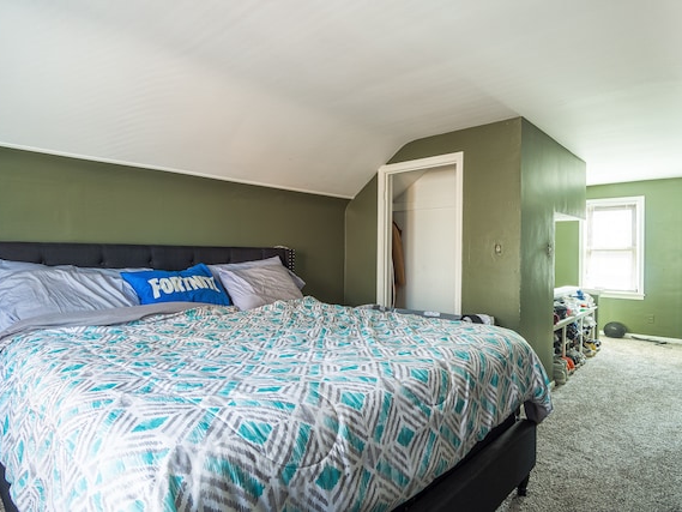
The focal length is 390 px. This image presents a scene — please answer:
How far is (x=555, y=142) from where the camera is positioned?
361 centimetres

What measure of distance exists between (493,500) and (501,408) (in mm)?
357

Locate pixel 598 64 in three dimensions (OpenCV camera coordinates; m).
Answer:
(1.44, -1.07, 2.14)

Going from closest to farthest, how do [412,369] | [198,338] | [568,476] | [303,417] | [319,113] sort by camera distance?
1. [303,417]
2. [412,369]
3. [198,338]
4. [568,476]
5. [319,113]

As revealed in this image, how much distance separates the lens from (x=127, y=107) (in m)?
2.31

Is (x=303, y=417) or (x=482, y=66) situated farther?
(x=482, y=66)

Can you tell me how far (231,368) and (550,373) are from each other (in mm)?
3261

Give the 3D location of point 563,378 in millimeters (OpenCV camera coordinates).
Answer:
(2038, 1117, 3514)

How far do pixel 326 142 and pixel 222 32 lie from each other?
1.48 meters

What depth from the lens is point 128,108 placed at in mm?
2317

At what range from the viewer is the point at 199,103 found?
247cm

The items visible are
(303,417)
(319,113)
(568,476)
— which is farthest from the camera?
(319,113)

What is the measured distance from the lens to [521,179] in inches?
118

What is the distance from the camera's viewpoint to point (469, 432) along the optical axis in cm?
138

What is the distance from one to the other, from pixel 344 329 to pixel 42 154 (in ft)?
6.98

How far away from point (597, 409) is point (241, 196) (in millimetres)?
3357

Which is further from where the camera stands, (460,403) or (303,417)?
(460,403)

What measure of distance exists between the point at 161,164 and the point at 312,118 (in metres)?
1.16

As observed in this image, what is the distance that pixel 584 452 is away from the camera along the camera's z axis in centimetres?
231

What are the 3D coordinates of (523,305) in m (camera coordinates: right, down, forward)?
(1.43, 0.39, 3.03)

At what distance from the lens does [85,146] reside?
8.03 feet

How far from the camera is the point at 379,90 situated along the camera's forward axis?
2536 mm

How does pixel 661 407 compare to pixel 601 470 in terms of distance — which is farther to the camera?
pixel 661 407
